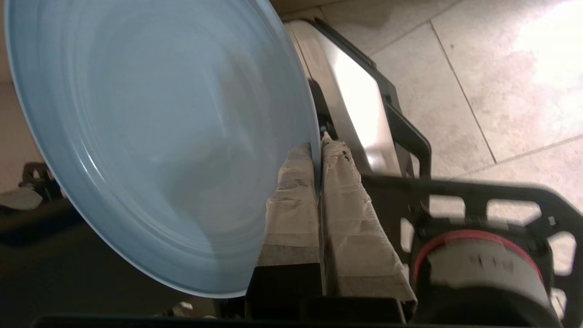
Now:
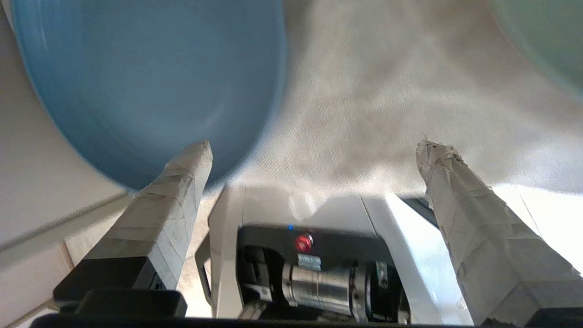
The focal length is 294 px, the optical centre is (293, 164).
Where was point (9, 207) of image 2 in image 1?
out of view
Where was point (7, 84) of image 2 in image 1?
out of view
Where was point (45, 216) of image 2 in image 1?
out of view
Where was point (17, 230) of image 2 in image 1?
out of view
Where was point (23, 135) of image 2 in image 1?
out of view
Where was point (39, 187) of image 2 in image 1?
out of view
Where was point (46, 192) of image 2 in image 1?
out of view
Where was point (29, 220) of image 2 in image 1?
out of view
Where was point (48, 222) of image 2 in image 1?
out of view
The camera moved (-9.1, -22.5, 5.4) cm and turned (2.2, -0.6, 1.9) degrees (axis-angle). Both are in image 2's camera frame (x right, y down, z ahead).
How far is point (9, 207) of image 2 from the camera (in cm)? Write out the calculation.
Same point in image 1: out of view, so can't triangulate
Estimated depth ≈ 21.1 cm
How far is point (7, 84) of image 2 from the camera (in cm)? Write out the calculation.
Same point in image 1: out of view, so can't triangulate
Estimated depth ≈ 21.3 cm
